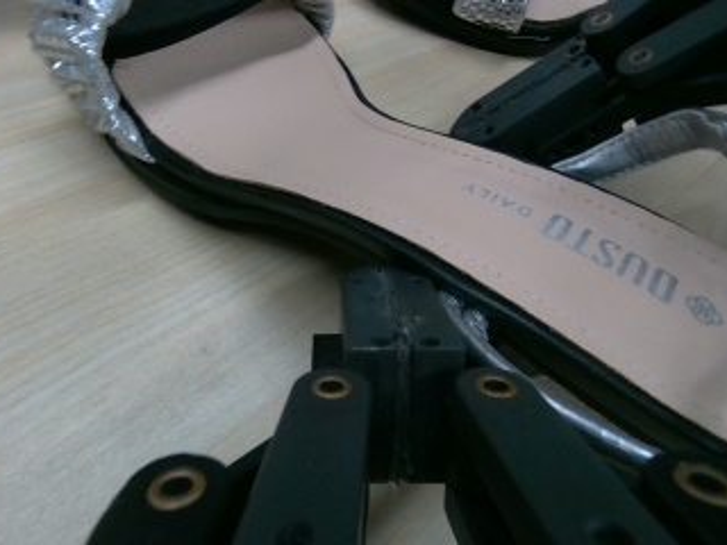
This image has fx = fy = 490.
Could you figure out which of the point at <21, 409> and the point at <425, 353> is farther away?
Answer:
The point at <21, 409> is the farther one.
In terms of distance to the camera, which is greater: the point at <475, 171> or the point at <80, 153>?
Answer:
The point at <80, 153> lies farther out.
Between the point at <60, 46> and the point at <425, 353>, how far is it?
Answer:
Estimated: 120 mm.
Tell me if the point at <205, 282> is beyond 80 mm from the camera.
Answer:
Yep.
